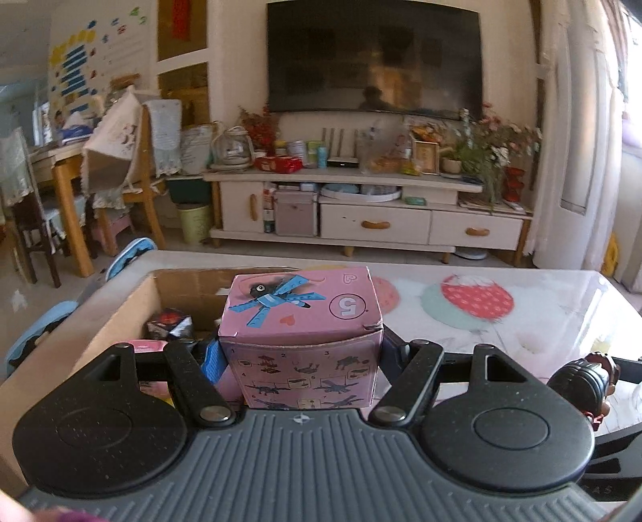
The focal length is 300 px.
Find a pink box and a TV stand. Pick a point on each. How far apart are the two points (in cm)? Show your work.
Pink box: pixel (299, 336), depth ≈ 10.8 cm
TV stand: pixel (440, 225), depth ≈ 138.0 cm
Gap across the image ≈ 69.9 cm
Depth gap = 138.0 - 10.8 = 127.2 cm
Total distance = √(gap across the image² + depth gap²) = √(69.9² + 127.2²) = 145.1 cm
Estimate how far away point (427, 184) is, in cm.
131.3
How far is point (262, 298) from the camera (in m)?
0.125
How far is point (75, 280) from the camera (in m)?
1.302
